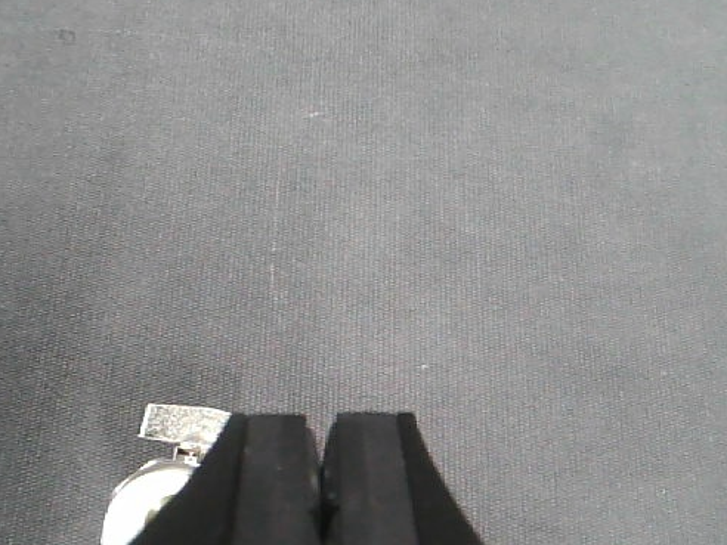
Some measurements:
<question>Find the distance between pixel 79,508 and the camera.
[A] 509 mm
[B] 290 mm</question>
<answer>[B] 290 mm</answer>
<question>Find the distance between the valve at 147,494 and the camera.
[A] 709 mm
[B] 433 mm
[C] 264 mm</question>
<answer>[C] 264 mm</answer>
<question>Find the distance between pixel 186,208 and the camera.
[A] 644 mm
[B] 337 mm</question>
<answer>[B] 337 mm</answer>
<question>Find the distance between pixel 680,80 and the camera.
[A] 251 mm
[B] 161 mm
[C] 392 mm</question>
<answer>[C] 392 mm</answer>
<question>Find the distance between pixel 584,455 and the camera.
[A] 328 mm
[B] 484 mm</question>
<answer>[A] 328 mm</answer>
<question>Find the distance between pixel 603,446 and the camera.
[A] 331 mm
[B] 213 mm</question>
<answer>[A] 331 mm</answer>
